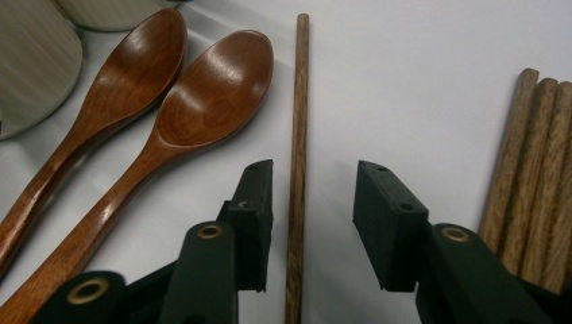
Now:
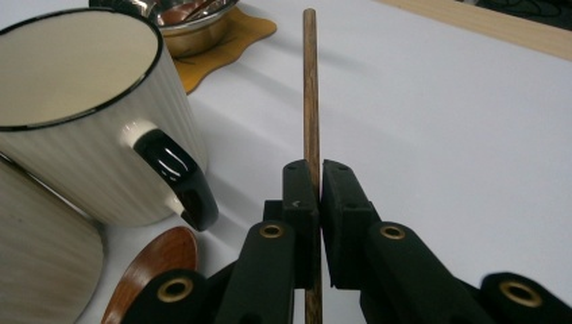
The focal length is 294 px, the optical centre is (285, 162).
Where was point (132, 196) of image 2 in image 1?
out of view
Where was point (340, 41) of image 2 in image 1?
out of view
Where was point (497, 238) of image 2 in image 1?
[514, 28]
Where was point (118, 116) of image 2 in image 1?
out of view
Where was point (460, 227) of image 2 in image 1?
[474, 21]
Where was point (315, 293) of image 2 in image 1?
on the gripper
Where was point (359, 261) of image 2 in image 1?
on the gripper
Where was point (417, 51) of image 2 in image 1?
out of view
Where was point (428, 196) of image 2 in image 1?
out of view
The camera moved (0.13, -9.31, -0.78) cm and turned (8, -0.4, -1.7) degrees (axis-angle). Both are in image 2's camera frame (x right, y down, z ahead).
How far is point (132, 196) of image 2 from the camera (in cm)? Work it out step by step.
In image 1: out of view, so can't triangulate
Depth ≈ 15.1 cm
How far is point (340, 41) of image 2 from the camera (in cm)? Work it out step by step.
In image 1: out of view, so can't triangulate
Depth ≈ 29.7 cm
